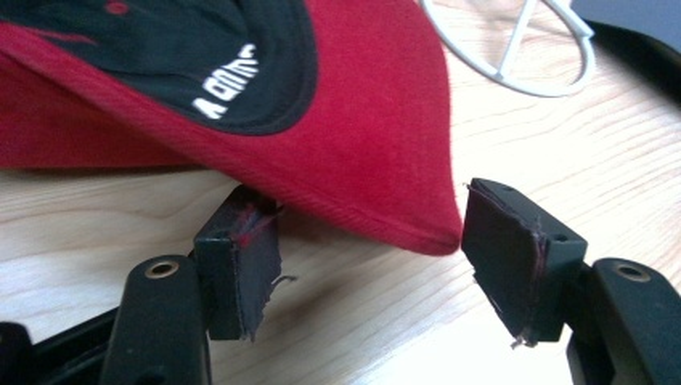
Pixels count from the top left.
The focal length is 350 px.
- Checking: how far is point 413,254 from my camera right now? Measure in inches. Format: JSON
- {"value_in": 5.7}
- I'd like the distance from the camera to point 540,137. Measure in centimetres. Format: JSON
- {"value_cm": 20.1}
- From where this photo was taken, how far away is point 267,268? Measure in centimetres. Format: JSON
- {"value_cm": 8.9}
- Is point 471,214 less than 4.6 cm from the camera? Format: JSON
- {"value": false}
